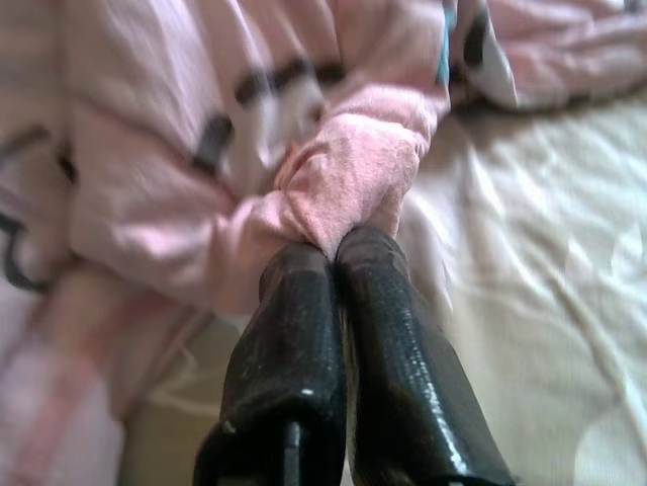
Tell me if pixel x=86, y=214 is nearer to the camera than 7.8 inches.

yes

how far past pixel x=241, y=217 is pixel x=464, y=131, depth-wise

4.0 inches

From where this photo was taken, how far away is pixel x=510, y=400?

5.4 inches

